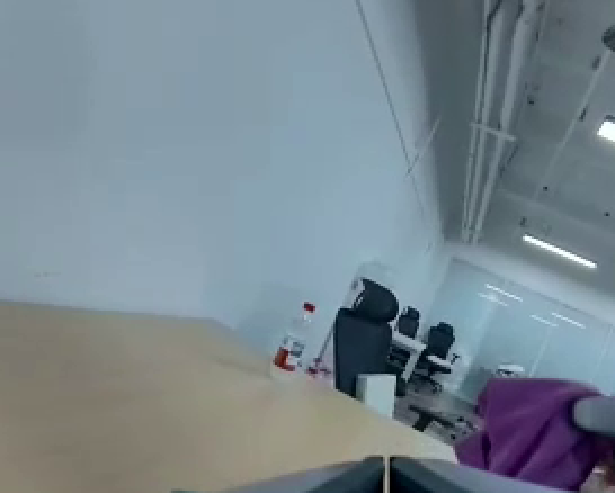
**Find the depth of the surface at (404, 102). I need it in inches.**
80.9 in

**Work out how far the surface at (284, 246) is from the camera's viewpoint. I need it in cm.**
154.9 cm

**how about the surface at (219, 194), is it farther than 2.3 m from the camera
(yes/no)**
no

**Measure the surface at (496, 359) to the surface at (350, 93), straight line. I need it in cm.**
444.1 cm

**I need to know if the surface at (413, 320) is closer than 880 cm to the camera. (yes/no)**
yes

